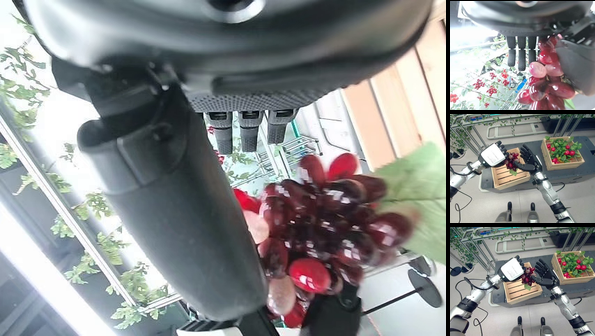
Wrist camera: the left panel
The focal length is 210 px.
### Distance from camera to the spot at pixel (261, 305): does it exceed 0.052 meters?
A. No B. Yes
B

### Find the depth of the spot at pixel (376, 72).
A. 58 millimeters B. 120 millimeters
A

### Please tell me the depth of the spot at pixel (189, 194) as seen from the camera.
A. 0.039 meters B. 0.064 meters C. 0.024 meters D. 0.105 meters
B

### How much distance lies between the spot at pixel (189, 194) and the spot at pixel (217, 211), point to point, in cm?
1.4 centimeters

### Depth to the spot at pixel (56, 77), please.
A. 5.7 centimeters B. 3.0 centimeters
A

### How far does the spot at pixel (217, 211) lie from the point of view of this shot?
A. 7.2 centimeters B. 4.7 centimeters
A

